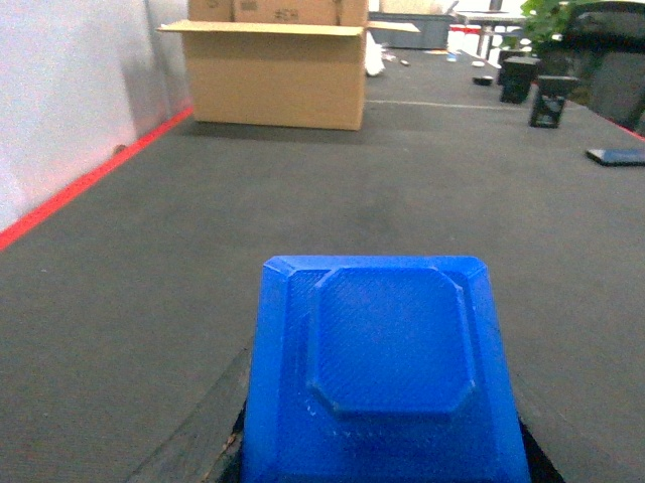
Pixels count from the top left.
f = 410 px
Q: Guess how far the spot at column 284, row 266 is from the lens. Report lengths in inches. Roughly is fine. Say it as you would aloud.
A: Three inches.
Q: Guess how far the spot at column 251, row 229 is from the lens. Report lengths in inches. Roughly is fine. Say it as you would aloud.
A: Twenty-five inches.
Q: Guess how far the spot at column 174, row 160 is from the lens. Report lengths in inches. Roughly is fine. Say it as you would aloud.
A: Thirty-five inches.
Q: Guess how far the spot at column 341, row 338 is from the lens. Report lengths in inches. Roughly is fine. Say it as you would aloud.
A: Three inches.
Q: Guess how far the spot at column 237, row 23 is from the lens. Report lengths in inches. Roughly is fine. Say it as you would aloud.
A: Thirty-nine inches.
